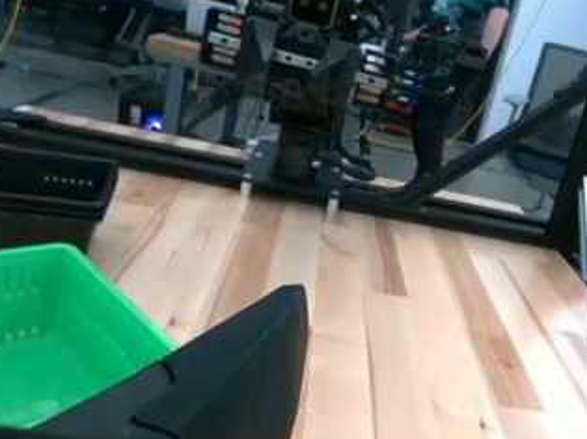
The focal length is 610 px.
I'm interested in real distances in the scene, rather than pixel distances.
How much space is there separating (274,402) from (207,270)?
466 millimetres

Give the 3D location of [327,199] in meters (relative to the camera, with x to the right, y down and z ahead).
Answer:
(0.045, -0.025, 0.767)

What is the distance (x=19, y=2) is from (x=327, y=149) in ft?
12.473

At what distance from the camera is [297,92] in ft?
1.968

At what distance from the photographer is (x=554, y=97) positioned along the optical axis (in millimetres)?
730

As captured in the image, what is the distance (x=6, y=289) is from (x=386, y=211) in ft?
1.619

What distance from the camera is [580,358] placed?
50.9 cm

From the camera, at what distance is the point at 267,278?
1.827 feet

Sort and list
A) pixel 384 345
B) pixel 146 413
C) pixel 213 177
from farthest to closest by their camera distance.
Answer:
pixel 213 177, pixel 384 345, pixel 146 413

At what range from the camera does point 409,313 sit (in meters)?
0.538

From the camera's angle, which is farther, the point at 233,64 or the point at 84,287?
the point at 233,64

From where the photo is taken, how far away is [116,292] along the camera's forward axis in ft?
1.162

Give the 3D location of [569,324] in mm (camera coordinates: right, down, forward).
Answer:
(274, 105, 566)

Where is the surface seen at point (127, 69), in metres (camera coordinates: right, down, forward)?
(-1.103, -1.027, 4.325)

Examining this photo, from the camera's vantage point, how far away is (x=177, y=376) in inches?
2.91

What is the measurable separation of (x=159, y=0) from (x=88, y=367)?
12.344 feet

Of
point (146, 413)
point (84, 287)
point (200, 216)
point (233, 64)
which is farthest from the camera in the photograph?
point (200, 216)

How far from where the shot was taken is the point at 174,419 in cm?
6.4

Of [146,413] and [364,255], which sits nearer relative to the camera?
[146,413]

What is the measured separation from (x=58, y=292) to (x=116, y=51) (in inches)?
169.16

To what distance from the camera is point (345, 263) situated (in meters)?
0.617

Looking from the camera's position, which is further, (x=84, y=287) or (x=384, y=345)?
(x=384, y=345)

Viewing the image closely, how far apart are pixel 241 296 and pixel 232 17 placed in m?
0.276
